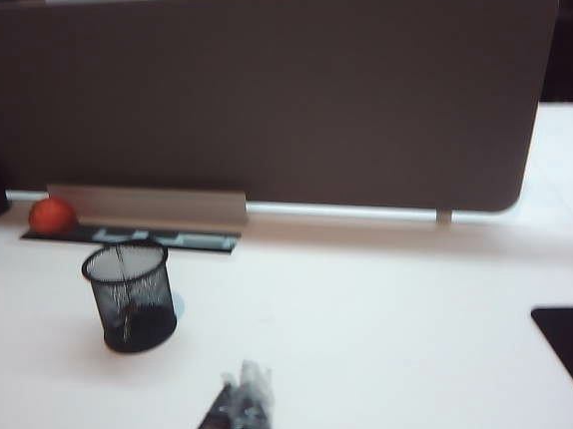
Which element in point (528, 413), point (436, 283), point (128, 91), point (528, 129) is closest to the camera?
point (528, 413)

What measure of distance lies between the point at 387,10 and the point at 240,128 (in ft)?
0.89

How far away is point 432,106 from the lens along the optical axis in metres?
0.65

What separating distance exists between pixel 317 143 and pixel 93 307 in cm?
39.7

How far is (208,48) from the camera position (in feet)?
2.18

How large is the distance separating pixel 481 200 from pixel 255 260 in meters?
0.36

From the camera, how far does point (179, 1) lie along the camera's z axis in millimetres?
638

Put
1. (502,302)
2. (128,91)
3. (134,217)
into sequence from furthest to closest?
(134,217) > (128,91) > (502,302)

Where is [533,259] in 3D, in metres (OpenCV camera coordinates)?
(0.343, 0.063, 0.638)

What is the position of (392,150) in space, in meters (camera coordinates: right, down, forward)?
(0.161, -0.098, 0.689)

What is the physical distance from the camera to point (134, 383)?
47.1 centimetres

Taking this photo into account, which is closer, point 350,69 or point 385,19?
point 385,19

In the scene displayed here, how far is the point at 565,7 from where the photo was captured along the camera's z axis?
2656 millimetres

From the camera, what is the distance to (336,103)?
2.195 feet

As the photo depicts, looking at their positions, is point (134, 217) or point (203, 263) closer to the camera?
point (203, 263)

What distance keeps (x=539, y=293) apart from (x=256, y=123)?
45.7cm

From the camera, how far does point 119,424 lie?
42.8 cm

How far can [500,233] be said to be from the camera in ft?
2.30

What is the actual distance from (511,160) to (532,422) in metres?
0.38

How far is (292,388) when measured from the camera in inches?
18.01

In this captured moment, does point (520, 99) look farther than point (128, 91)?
No

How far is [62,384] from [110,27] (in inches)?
19.68

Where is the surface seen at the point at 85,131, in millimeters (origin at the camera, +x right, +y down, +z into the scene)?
(-344, -143, 776)
